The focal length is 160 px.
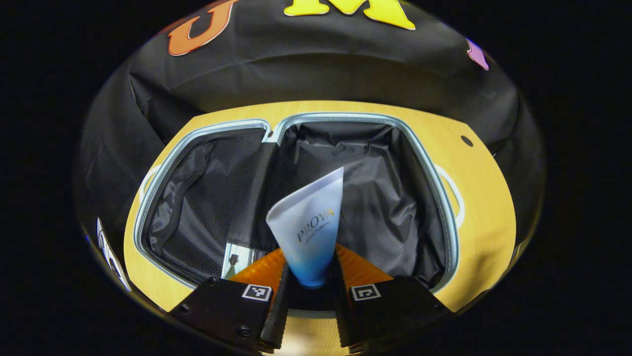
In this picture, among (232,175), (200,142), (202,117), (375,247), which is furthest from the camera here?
(202,117)

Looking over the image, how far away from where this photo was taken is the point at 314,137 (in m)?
0.275

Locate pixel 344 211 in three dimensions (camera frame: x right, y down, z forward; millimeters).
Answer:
(38, 47, 199)

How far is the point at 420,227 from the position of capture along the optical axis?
0.161 meters

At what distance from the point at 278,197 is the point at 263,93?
38.2cm

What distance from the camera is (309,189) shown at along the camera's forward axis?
0.264 ft

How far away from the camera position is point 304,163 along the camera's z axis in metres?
0.249

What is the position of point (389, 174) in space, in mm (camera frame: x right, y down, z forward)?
(119, -10, 231)

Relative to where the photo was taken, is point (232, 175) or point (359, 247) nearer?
point (359, 247)

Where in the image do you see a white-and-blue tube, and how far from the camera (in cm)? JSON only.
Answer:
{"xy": [311, 225], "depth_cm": 8.4}

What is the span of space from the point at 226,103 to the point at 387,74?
49.2 cm

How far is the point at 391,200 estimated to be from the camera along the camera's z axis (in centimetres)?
20.3

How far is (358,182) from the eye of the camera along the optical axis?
0.224 metres

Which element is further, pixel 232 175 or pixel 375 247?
pixel 232 175

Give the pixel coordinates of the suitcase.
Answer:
(447,217)

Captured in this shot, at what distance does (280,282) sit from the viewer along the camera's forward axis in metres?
0.077

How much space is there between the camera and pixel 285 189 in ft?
0.661

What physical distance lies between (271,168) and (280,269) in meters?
0.128

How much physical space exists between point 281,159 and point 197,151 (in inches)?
7.67
